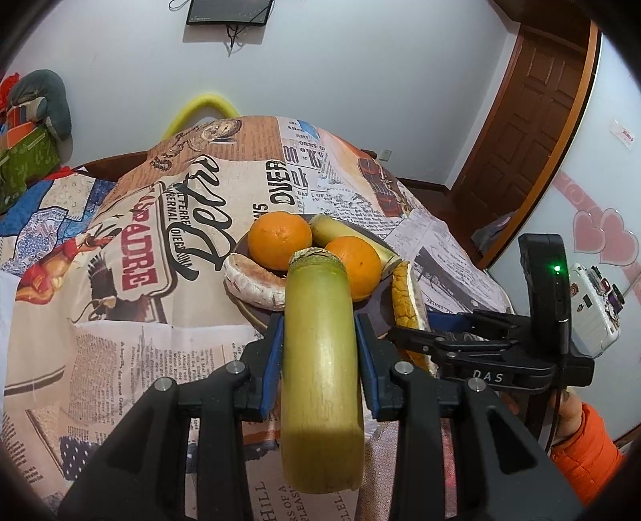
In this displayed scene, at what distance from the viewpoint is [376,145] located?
1603 millimetres

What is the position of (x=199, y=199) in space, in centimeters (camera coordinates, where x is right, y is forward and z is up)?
(-17.5, 31.6, 8.4)

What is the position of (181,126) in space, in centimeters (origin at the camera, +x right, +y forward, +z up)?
(-74.7, 102.3, 70.3)

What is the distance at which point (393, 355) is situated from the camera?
0.284ft

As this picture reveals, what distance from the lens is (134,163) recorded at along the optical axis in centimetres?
56.8

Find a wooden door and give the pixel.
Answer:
(528,120)

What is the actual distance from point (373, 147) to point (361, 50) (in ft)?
2.357

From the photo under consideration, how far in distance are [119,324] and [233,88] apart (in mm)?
1309

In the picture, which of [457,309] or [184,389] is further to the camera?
[457,309]

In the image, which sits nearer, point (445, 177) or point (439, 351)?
point (439, 351)

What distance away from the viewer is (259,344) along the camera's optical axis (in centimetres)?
9.4

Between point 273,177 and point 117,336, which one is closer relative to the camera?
point 117,336

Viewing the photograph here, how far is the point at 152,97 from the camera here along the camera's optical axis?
83.8 centimetres

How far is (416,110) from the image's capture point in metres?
1.453

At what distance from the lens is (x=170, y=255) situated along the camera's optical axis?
9.11 inches

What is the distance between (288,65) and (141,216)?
4.078ft

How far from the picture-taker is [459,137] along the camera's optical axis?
175.6cm

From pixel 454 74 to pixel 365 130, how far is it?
906 millimetres
